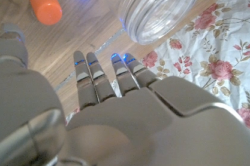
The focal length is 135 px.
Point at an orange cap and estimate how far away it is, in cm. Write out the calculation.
Location: (46, 5)
Opposite edges: (33, 11), (57, 0)
Size in the image = sqrt((57 - 33)^2 + (11 - 0)^2) = 26 px
Physical size ≈ 2.5 cm
Distance from the camera = focal length * physical size / size in the image = 135 * 2.5 / 26 = 13.0 cm
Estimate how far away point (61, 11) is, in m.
0.144
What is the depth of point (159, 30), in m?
0.148
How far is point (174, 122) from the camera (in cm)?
5.4
